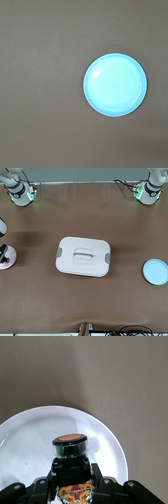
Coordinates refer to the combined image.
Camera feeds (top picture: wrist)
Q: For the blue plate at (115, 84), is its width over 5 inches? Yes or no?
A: yes
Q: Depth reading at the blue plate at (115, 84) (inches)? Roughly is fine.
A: 24 inches
